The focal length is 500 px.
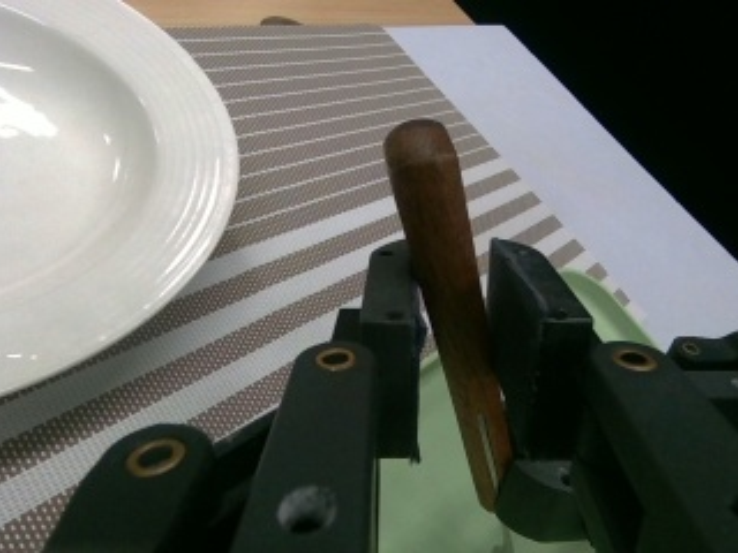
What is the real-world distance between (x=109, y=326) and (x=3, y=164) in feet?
0.317

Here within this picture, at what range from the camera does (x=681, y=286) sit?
365mm

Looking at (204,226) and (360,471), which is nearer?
(360,471)

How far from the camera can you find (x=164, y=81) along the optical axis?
8.82 inches

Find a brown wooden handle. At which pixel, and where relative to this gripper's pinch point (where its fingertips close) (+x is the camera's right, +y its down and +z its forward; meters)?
(437, 217), offset (-0.005, -0.012, -0.024)

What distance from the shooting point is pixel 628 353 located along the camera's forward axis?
7.1 cm

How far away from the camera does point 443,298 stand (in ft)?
0.303

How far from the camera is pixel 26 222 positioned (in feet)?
0.627

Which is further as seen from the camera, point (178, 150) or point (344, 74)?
point (344, 74)

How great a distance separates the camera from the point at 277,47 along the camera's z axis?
33.2 cm

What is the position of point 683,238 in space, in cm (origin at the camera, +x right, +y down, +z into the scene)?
(26.8, -3.2, 40.8)

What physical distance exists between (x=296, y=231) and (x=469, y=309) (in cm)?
16.9

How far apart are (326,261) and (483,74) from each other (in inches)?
10.72

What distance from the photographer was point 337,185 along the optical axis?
0.281 meters

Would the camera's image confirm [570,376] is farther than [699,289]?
No

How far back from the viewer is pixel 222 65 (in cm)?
29.9

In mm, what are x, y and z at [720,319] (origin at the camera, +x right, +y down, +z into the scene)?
(267, 32, 360)

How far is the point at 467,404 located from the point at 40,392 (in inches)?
5.74
